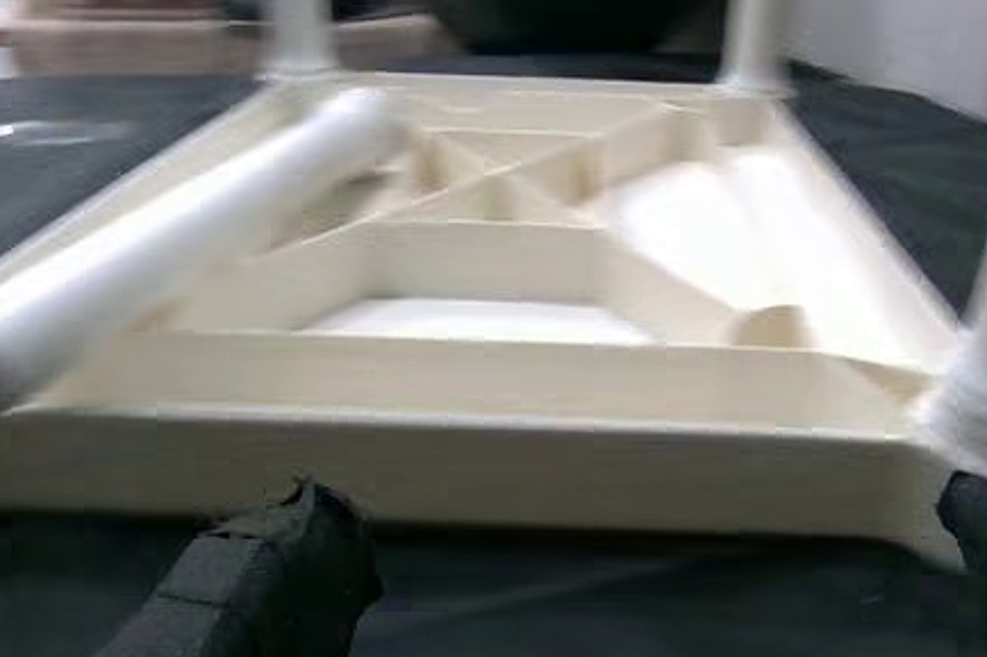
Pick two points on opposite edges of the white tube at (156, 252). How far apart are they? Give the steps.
Real size ≈ 2.5 cm
Opposite edges: (134, 212), (179, 294)
Size in pixels = √((179 - 134)² + (294 - 212)²) = 94 px
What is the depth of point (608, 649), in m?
0.215
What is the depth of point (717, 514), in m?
0.241
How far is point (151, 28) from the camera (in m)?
1.003
